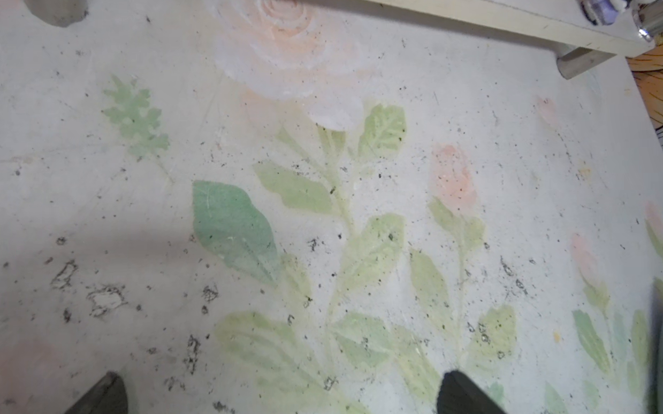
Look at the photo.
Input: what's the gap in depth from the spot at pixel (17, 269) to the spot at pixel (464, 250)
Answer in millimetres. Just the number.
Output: 136
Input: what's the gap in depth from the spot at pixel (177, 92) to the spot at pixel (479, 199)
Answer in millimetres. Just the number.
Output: 113
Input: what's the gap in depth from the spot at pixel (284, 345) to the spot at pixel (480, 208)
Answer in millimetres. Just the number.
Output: 108
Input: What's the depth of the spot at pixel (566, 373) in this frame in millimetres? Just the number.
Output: 275
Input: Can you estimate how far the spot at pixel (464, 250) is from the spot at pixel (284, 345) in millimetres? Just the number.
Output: 139
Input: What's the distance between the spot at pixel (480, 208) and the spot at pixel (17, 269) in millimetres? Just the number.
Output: 258
